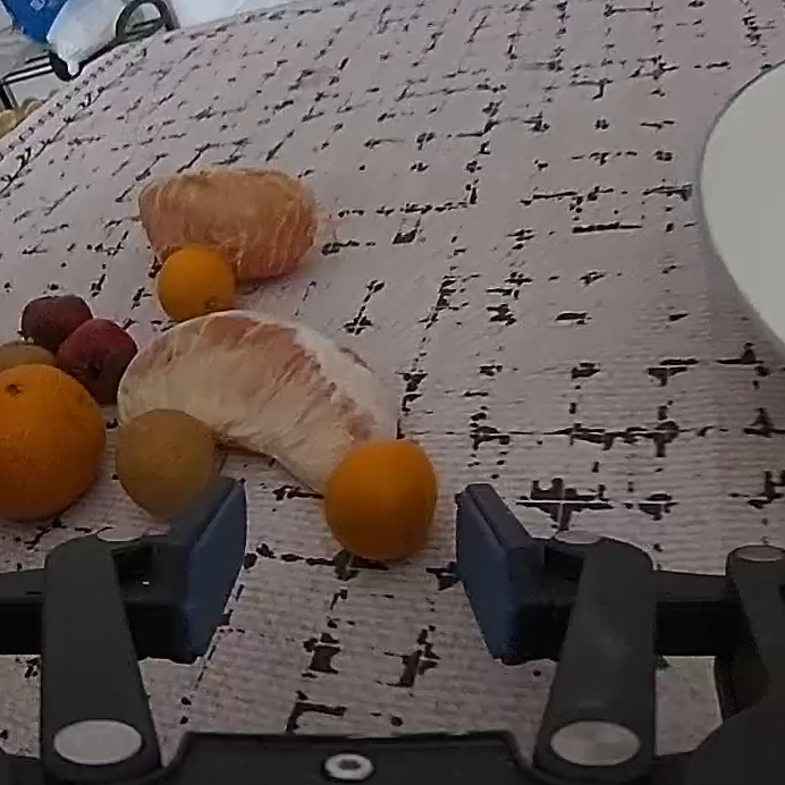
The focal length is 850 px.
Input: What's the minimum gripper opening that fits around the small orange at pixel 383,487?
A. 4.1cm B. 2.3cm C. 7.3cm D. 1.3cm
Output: B.
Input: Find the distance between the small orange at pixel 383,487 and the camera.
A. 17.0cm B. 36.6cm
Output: A.
